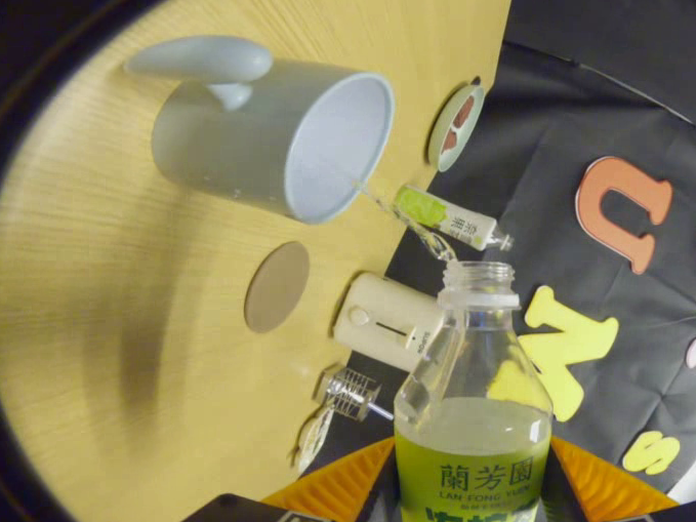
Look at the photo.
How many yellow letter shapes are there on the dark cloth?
There are two yellow letter shapes.

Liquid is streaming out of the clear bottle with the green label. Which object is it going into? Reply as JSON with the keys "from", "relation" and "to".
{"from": "clear bottle with green label", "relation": "pouring into", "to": "mug"}

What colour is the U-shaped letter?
Orange-red

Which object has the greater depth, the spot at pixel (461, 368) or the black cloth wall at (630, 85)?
The black cloth wall at (630, 85)

